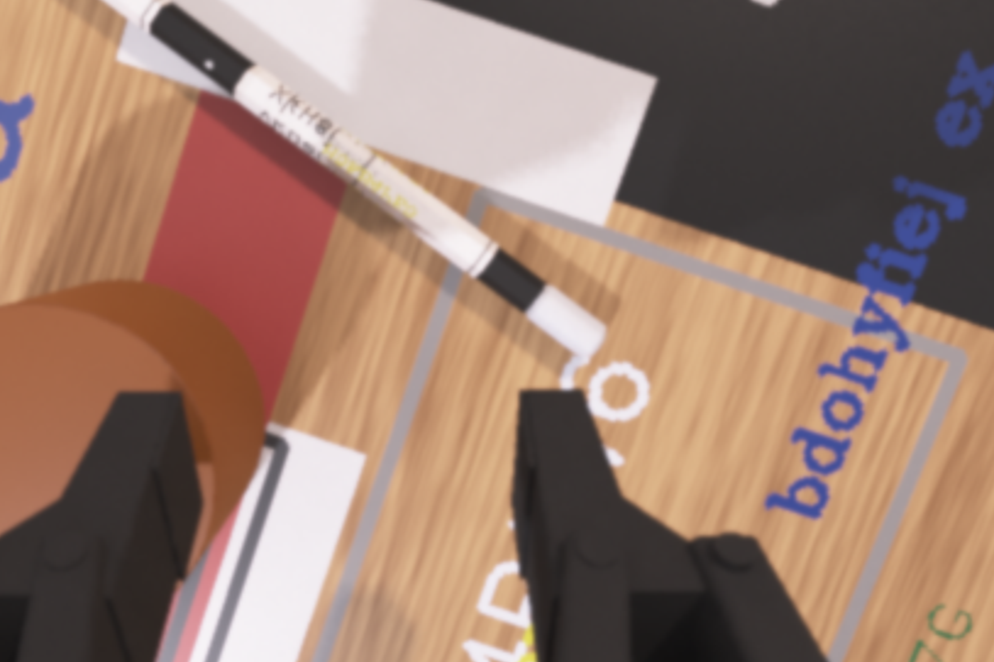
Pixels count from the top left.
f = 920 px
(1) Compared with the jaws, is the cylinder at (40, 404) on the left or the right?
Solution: Left.
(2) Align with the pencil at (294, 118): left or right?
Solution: Left.
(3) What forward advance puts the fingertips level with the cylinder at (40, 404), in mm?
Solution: 12 mm.
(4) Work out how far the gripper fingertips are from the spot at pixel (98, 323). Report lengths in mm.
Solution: 45 mm.
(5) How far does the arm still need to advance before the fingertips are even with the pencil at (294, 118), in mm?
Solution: 61 mm.
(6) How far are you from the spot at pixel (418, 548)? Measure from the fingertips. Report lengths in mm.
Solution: 60 mm.
